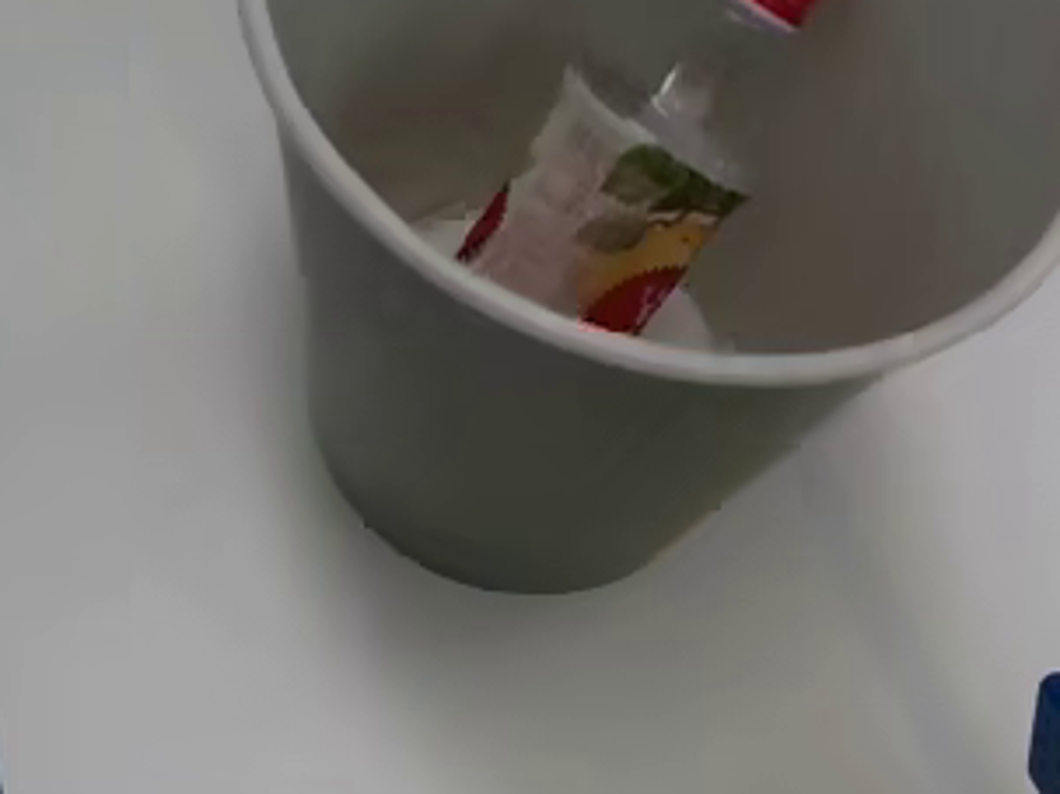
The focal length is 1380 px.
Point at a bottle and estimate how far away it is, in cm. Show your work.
Location: (610, 204)
Endpoints: (584, 67), (747, 169)
Apparent size = sqrt((747 - 584)**2 + (169 - 67)**2) = 192 px
Real size ~ 5.7 cm
Depth = focal length * real size / apparent size = 1380 * 5.7 / 192 = 41.0 cm
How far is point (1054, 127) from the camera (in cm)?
33.5
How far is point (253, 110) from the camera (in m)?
0.547
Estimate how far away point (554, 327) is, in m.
0.263
